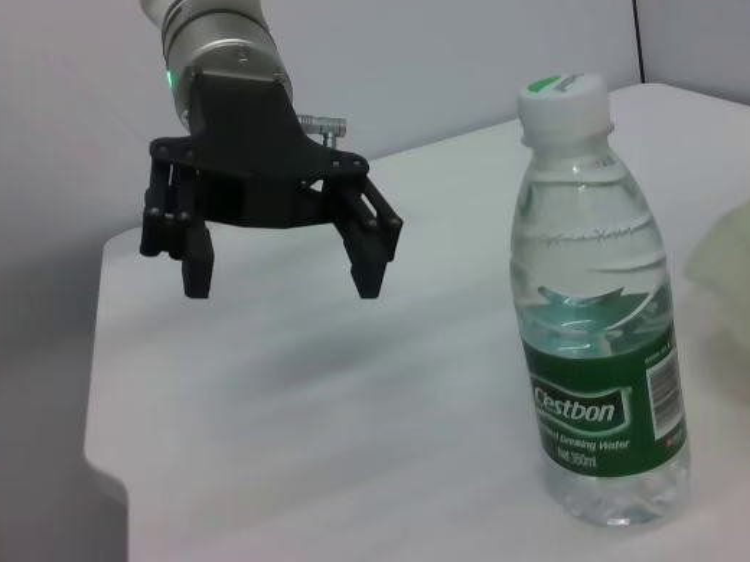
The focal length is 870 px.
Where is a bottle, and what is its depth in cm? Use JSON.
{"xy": [603, 332], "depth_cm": 31.7}
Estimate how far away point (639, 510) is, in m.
0.348
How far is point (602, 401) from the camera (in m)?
0.327
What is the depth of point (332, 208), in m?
0.392
